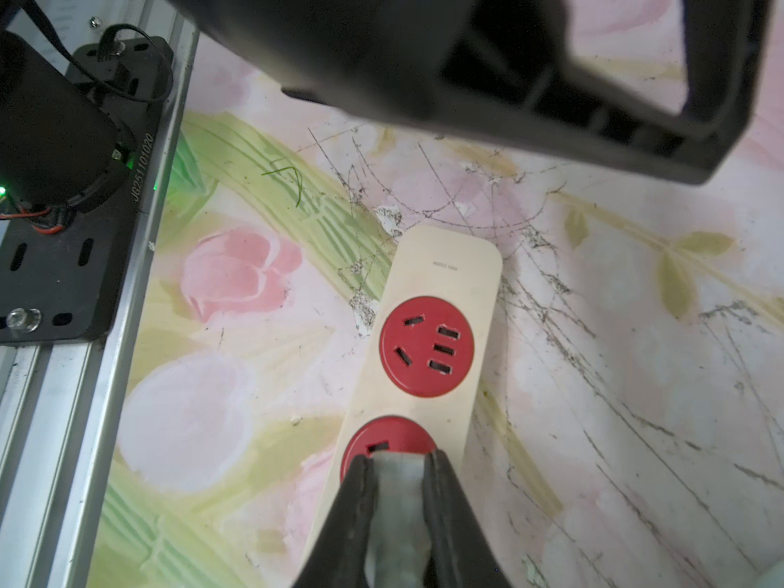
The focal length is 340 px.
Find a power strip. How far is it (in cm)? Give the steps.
Pixel: (411, 405)
Edges: (357, 385), (470, 419)
Apparent size = sqrt((470 - 357)^2 + (419 - 385)^2) = 118 px
Physical size: about 4.4 cm
Depth = focal length * physical size / apparent size = 340 * 4.4 / 118 = 12.7 cm
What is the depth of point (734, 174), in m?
0.18
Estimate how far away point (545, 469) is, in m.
0.14
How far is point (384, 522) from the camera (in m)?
0.07
